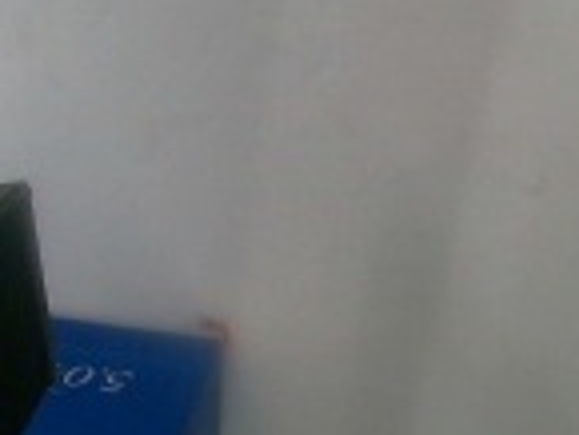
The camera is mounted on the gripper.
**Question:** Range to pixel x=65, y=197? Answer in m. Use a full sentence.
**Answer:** Seen from the camera, pixel x=65, y=197 lies at a depth of 0.25 metres.

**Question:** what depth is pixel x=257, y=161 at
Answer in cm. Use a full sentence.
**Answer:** From where the picture was taken, pixel x=257, y=161 is about 24 centimetres away.

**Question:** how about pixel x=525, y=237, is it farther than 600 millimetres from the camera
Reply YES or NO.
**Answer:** NO

